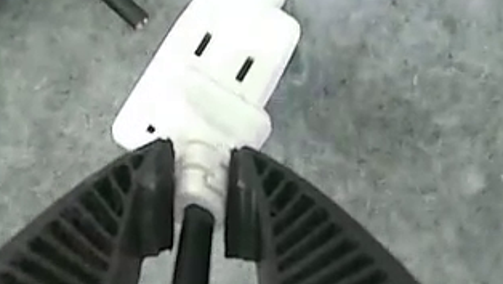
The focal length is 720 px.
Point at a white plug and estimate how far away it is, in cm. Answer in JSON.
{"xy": [209, 82], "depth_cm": 17.5}
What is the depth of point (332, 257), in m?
0.100
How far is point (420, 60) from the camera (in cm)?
20.3
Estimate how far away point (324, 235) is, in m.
0.105
